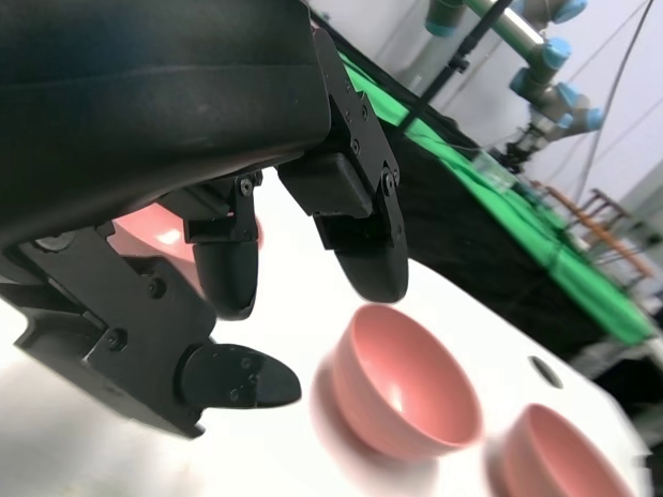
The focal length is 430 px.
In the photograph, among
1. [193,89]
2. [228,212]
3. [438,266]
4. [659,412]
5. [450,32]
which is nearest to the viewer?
[193,89]

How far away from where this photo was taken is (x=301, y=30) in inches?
3.28

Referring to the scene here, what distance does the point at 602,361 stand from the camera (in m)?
1.070

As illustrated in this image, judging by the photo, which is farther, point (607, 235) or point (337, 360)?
point (607, 235)

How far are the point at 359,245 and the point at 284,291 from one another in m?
0.243

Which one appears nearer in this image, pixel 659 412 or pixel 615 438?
pixel 615 438

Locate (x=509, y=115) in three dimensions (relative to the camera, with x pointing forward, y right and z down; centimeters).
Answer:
(199.1, 84.5, -63.4)

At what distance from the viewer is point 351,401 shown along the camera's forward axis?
0.261 m

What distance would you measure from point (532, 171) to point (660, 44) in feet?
2.437

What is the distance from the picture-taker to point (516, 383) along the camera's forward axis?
0.519 meters

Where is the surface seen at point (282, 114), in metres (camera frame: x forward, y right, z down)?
(0.078, -0.009, -0.025)

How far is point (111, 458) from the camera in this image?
189 millimetres

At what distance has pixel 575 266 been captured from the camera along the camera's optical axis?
3.393 feet

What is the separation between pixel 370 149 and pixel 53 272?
0.280 ft

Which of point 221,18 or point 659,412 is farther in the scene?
point 659,412

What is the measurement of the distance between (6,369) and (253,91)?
19.6cm

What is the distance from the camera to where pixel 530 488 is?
0.302 m

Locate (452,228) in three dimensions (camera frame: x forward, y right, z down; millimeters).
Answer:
(978, 280, -46)

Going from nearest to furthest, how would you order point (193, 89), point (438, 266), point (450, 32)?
point (193, 89)
point (438, 266)
point (450, 32)

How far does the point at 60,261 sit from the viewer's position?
70 mm

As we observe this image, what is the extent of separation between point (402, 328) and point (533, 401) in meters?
0.282

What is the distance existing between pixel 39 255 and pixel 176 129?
30mm

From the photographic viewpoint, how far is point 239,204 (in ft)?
0.474
